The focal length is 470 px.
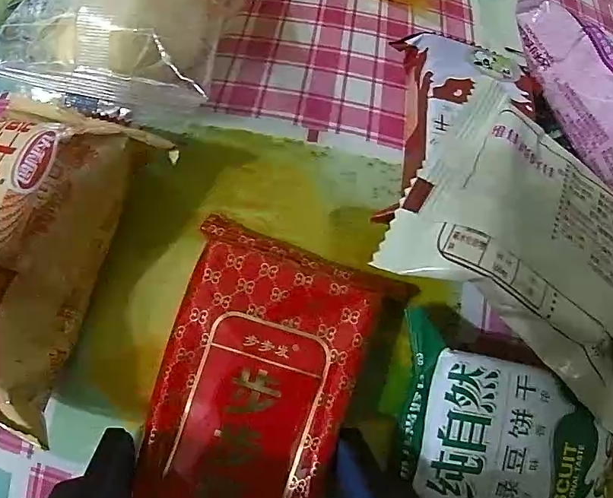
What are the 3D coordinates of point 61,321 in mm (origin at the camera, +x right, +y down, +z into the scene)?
(-66, 18, 113)

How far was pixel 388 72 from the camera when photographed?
169mm

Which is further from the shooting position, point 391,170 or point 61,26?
point 391,170

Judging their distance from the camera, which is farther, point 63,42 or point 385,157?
point 385,157

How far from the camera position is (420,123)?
0.140 m

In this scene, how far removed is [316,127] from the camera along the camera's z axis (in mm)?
156

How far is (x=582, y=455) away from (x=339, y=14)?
0.581 ft

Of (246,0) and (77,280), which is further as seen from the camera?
(246,0)

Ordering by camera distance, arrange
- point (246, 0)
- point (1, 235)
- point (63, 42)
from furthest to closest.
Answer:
point (246, 0), point (63, 42), point (1, 235)

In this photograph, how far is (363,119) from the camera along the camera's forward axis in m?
0.159

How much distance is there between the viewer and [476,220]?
0.097 metres

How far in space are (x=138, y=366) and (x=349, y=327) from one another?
60mm

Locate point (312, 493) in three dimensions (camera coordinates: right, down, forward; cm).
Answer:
(0.3, 5.9, 10.3)

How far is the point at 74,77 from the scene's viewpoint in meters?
0.116

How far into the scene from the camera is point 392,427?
4.82 inches

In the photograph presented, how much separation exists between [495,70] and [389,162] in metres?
0.051

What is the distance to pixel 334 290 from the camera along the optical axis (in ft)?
0.396

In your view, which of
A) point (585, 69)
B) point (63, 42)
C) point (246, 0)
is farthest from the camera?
point (246, 0)

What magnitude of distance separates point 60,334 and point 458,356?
104 millimetres

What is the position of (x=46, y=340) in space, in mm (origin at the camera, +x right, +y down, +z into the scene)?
(-68, 23, 107)

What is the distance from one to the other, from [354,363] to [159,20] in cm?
10.9

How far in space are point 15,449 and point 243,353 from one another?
7.7 centimetres

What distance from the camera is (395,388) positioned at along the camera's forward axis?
126 mm
